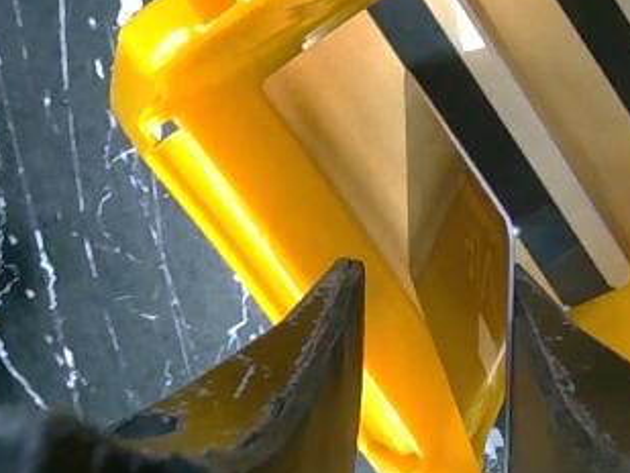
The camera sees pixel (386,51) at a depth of 178 millimeters.
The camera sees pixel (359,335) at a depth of 134 millimeters.
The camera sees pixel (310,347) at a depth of 104 millimeters.
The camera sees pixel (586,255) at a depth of 183 millimeters.
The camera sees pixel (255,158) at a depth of 185 millimeters.
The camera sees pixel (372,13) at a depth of 175 millimeters.
